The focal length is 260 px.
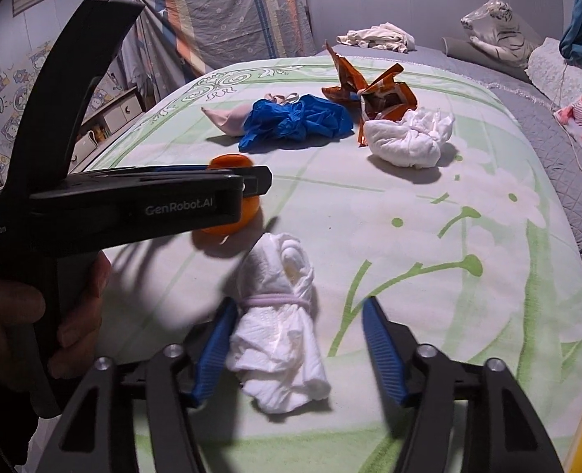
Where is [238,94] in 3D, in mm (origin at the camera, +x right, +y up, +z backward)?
(-91, 241, -380)

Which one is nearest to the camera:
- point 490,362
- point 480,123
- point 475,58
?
point 490,362

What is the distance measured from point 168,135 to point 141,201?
319mm

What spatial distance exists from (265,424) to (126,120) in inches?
122.56

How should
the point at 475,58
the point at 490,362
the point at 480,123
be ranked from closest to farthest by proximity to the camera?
the point at 490,362 < the point at 480,123 < the point at 475,58

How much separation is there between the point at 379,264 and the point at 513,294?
8.7 cm

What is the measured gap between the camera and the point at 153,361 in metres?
0.068

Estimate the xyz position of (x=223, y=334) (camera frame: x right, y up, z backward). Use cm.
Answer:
(-2.7, -4.0, -9.5)

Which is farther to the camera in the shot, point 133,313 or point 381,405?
point 133,313

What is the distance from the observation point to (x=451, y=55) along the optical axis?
1.172 metres

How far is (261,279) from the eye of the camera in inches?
4.33

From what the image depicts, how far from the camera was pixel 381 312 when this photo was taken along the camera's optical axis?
0.101m

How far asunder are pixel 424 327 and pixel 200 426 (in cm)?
11.8

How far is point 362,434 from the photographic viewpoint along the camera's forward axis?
7.9cm

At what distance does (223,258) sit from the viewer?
0.160 metres

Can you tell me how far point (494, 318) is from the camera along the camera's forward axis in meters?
0.097

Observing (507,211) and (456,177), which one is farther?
(456,177)

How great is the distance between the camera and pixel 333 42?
1.687m

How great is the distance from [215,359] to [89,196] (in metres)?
0.071

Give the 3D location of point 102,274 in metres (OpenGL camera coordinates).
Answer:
(-0.095, -0.019, -0.101)

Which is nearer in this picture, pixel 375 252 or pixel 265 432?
pixel 265 432

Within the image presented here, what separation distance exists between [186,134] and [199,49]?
2.053 m

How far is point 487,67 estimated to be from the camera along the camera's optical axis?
3.430 feet
